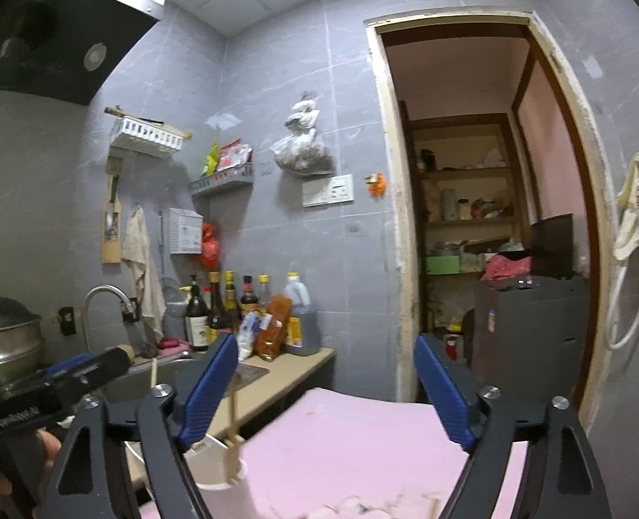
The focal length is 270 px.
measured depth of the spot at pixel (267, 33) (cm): 98.2
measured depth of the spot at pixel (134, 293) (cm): 72.3
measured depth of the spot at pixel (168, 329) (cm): 84.2
